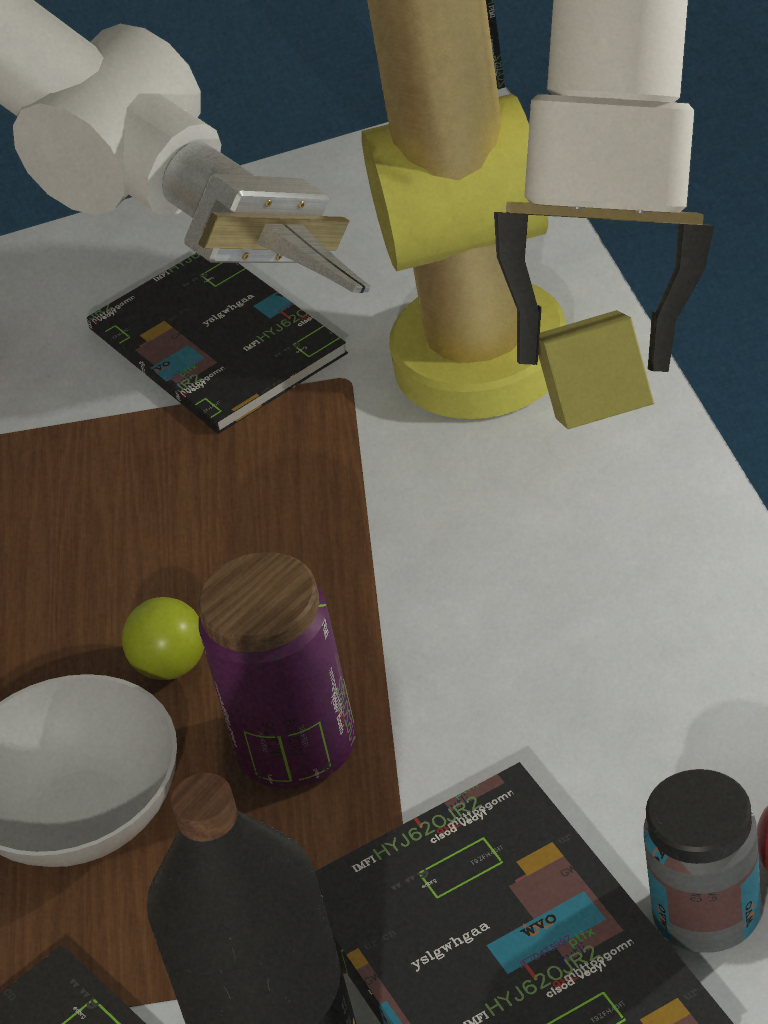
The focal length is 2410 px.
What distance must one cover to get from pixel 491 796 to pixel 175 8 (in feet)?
8.583

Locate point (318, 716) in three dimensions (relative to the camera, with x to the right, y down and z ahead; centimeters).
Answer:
(-4.2, 13.0, 152.9)

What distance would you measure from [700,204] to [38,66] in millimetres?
1972

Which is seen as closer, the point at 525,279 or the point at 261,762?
the point at 525,279

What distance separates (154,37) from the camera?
152.1 cm

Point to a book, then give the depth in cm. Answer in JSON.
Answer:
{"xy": [216, 338], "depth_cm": 189.5}

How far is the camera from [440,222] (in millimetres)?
1686

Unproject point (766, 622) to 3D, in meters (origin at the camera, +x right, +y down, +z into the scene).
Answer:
(0.257, 0.074, 1.616)

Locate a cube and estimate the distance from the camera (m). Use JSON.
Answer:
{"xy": [594, 369], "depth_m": 1.286}

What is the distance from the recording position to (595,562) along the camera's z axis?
5.508ft

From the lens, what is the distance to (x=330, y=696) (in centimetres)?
153.0

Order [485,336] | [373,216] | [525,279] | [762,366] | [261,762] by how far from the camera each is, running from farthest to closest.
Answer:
[762,366] > [373,216] > [485,336] > [261,762] > [525,279]

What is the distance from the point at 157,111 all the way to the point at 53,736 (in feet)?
1.394

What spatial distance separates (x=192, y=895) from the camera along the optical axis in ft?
3.897

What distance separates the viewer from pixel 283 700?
4.939 feet

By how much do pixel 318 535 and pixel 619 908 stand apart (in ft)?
1.370

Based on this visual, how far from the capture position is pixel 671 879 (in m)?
1.389

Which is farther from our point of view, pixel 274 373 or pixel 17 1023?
pixel 274 373

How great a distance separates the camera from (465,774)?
1560mm
